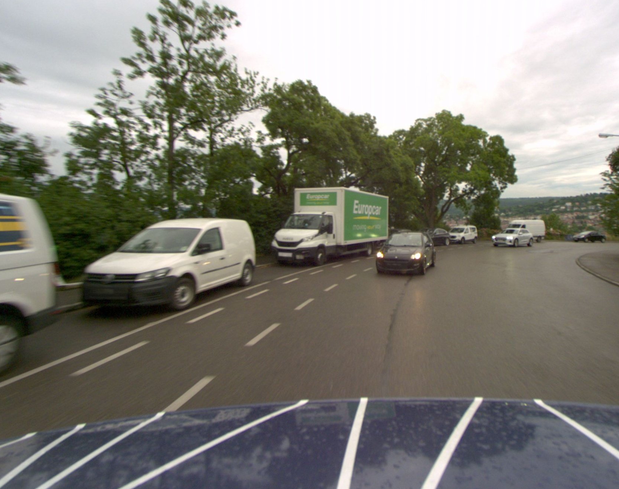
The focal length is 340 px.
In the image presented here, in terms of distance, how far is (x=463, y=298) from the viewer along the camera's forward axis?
27.2ft

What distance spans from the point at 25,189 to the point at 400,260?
10332 mm

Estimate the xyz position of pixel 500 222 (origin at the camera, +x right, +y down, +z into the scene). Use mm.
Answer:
(29386, -3324, 47497)

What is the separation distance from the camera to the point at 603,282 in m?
10.7

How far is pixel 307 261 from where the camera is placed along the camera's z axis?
13844 millimetres

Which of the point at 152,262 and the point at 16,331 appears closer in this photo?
the point at 16,331

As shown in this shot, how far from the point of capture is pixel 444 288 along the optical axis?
983cm

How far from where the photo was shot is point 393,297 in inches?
337

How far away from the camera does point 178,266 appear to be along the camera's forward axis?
23.0 ft

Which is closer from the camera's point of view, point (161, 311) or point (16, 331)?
point (16, 331)

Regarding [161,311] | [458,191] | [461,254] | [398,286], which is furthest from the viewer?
[458,191]

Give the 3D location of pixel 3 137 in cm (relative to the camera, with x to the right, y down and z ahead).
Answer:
(-723, -262, 949)

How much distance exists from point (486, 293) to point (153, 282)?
8.14 metres

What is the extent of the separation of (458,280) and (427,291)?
300 centimetres

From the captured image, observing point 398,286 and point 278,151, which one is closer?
point 398,286

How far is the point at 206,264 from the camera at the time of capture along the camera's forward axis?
7.68m

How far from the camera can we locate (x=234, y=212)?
17.2 meters

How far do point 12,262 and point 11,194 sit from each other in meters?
5.19

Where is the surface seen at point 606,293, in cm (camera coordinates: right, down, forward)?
(917, 154, 914)

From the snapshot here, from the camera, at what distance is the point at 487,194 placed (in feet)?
112

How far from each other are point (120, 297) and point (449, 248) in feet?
88.3

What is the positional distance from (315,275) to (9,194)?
8013mm

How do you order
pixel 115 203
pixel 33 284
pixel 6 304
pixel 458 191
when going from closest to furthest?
pixel 6 304, pixel 33 284, pixel 115 203, pixel 458 191
